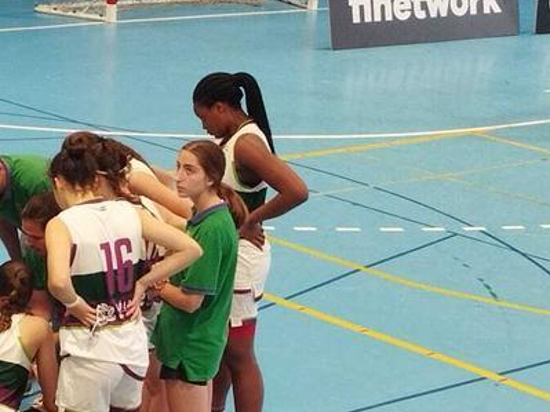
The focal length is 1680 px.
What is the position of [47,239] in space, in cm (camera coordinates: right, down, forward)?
(-86, 12, 630)

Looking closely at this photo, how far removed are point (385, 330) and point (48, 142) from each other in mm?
4742

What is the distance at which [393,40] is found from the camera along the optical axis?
66.3ft

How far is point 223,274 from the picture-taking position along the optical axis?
6.62m

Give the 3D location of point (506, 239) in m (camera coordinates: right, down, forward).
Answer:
(1.65, 0.24, 12.07)

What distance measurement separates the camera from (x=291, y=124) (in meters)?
15.3

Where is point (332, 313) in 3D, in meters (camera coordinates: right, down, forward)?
(0.35, 0.65, 10.14)

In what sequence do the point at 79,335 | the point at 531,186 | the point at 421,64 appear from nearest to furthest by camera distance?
the point at 79,335 < the point at 531,186 < the point at 421,64

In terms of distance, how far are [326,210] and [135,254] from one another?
242 inches

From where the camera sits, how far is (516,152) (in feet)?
49.0

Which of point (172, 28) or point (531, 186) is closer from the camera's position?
point (531, 186)

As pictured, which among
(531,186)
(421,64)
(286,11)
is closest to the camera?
(531,186)

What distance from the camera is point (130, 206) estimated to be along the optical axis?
21.2 feet

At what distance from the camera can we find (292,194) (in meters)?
7.37

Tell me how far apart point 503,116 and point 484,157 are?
194 cm

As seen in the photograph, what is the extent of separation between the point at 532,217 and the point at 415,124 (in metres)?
3.19

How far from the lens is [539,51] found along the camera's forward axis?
810 inches

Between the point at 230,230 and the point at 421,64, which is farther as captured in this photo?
the point at 421,64

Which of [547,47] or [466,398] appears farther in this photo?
[547,47]

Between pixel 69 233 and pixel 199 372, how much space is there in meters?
0.79

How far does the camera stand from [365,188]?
43.4 ft

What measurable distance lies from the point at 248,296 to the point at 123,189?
43.3 inches

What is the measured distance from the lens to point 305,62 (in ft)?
61.0
